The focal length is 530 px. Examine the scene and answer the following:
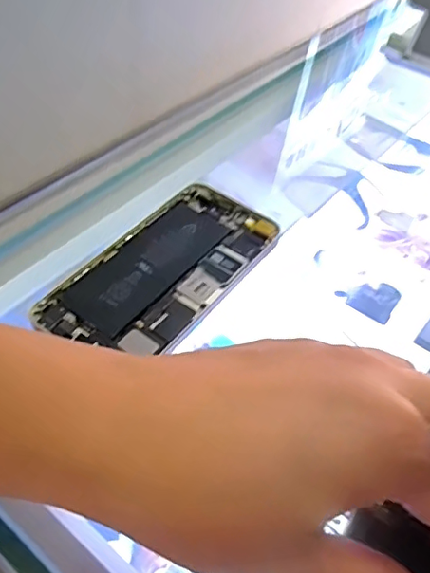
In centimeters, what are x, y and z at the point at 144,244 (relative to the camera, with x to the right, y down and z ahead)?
(-3.5, -2.1, 26.0)

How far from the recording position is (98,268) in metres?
0.246

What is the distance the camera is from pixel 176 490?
122 millimetres

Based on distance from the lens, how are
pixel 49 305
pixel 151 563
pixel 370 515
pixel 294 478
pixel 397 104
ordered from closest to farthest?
pixel 294 478 < pixel 370 515 < pixel 49 305 < pixel 151 563 < pixel 397 104

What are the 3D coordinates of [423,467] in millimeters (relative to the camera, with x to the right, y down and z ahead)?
(51, 45, 133)

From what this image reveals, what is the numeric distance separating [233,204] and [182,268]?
0.183ft

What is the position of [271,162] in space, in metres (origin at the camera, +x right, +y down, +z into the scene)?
(0.067, -0.150, 0.662)

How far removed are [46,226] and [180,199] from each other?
7.1 centimetres

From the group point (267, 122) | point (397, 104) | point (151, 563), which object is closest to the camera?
point (151, 563)

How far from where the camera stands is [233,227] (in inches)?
10.92

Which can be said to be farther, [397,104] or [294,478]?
[397,104]

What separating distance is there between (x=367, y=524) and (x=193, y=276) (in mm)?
126

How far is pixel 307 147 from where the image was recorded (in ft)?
2.300

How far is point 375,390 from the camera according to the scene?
0.457ft

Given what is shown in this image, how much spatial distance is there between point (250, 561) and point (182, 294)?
5.10 inches

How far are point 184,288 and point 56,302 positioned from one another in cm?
5.7

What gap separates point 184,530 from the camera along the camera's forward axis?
12.3 cm

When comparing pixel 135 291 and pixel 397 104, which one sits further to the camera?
pixel 397 104

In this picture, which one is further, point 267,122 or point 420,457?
point 267,122

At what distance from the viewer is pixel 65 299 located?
0.230 metres

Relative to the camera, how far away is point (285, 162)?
67.0cm

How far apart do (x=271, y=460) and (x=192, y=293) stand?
128 mm

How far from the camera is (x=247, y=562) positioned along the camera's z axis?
13.2cm
